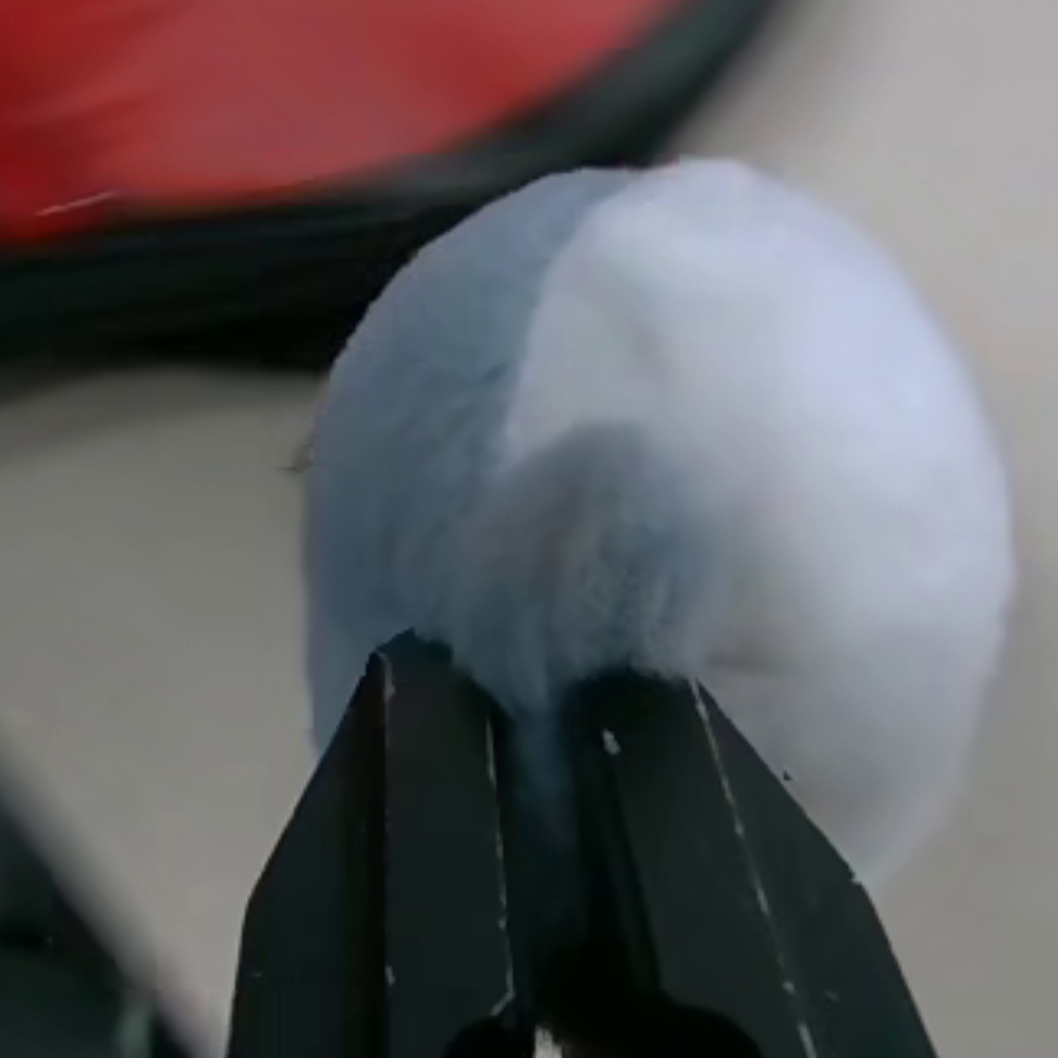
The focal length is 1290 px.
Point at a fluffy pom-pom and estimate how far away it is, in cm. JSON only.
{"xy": [697, 491], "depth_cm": 8.9}
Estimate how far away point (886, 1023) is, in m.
0.06
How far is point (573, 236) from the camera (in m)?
0.10
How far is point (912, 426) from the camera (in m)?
0.10
